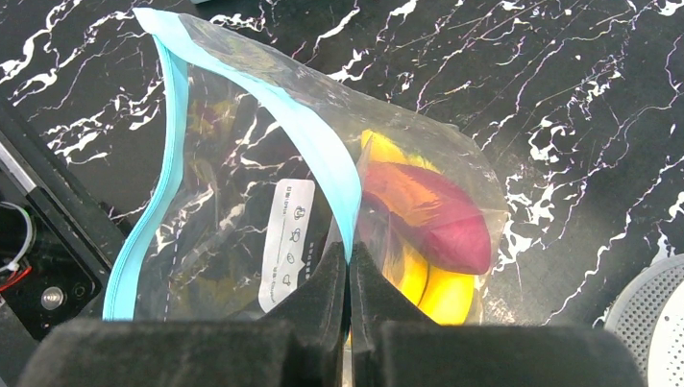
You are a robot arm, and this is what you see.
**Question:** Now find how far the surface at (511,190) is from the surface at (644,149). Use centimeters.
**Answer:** 12.2 centimeters

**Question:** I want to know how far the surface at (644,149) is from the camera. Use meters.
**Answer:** 0.354 meters

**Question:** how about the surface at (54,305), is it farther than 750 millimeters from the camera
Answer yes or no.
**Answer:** no

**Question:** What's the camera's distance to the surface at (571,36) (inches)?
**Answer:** 15.2 inches

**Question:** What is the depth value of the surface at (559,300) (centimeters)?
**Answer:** 33.4 centimeters

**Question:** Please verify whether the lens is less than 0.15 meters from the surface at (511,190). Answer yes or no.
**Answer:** no

